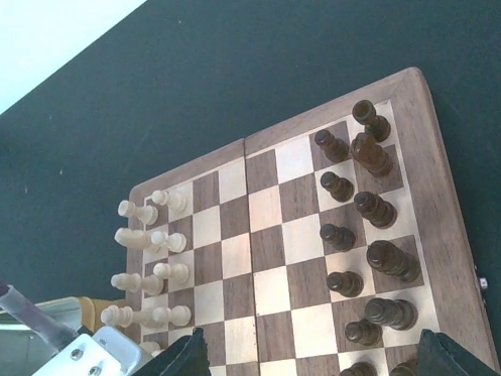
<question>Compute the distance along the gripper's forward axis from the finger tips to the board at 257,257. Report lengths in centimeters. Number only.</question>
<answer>17.3</answer>
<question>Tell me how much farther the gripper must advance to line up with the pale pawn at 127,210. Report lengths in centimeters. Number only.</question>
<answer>22.6</answer>
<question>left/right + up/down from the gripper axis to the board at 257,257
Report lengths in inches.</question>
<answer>left: 1.5; down: 3.1</answer>
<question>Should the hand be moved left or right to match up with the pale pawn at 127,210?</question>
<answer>left</answer>
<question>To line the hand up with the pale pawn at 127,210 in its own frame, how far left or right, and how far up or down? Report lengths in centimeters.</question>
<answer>left: 15.3; down: 6.6</answer>
